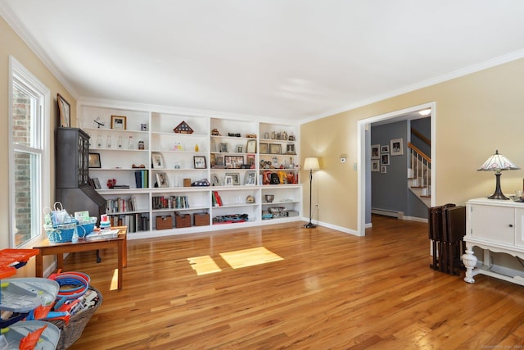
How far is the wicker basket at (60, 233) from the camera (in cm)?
244.1
